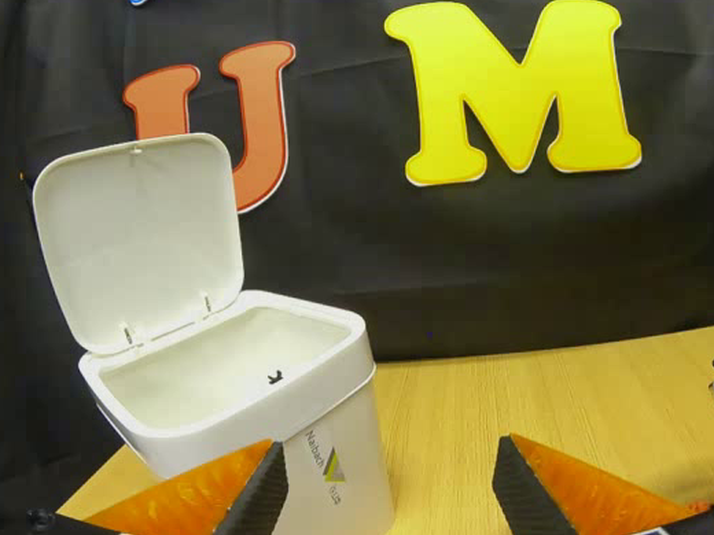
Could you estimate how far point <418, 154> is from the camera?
about 58.3 cm
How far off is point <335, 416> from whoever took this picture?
about 29.1 cm
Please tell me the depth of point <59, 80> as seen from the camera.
about 60.4 cm
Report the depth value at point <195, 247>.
about 36.9 cm
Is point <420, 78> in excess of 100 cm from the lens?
no
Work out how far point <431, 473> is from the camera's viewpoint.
about 47.6 cm
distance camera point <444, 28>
about 51.7 cm
